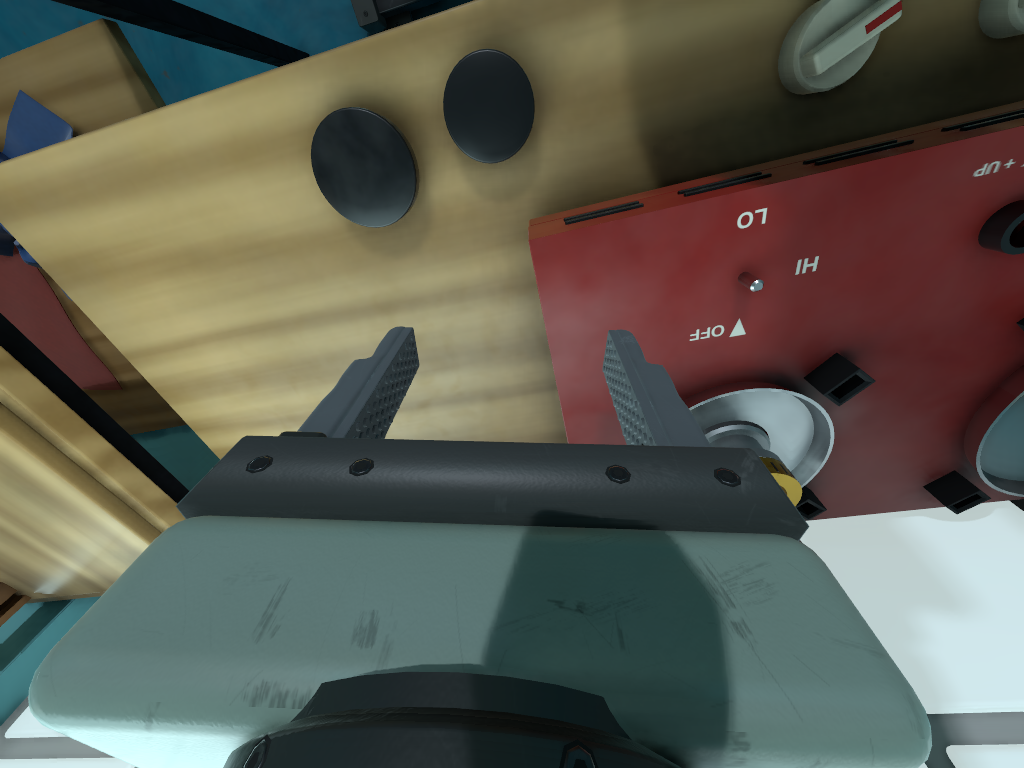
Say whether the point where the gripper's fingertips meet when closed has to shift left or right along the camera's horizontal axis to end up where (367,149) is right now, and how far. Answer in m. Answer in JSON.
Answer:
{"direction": "left", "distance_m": 0.082}

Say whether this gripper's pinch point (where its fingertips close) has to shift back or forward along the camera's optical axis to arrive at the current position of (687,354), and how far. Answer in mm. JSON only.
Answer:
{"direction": "forward", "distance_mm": 51}

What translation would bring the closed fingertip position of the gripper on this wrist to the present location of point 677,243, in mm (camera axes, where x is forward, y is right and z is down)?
(17, 83, -53)

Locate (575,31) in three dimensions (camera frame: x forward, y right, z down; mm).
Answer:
(190, 33, -184)

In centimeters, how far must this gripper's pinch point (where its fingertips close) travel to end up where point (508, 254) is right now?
11.8

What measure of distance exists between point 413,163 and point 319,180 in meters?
0.059

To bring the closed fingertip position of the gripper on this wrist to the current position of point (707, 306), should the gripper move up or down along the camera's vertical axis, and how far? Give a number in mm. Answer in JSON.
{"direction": "up", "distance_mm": 26}

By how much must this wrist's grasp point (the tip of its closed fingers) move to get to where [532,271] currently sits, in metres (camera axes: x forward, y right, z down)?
(0.097, 0.015, -0.064)

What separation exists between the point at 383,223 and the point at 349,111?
2.27 inches

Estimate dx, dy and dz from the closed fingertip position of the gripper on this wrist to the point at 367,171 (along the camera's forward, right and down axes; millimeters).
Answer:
(52, -84, -109)

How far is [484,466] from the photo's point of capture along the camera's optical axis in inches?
2.86

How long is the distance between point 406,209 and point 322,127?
5.8 cm

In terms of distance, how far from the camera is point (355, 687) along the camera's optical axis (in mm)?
41

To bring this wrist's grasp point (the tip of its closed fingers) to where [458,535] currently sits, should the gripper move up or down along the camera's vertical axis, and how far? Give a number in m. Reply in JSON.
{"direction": "down", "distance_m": 0.040}

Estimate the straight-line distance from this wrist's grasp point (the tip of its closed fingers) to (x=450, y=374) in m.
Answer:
0.157

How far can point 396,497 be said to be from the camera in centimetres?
6.6

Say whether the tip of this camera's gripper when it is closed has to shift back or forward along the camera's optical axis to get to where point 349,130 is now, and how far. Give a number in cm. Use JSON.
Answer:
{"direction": "forward", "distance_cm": 4.1}

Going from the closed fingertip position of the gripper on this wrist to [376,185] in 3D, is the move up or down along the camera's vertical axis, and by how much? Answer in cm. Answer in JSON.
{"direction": "up", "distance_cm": 10.3}

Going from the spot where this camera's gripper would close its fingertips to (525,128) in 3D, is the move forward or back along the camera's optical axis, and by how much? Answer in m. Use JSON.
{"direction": "forward", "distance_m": 0.039}

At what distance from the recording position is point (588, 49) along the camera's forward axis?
0.636ft
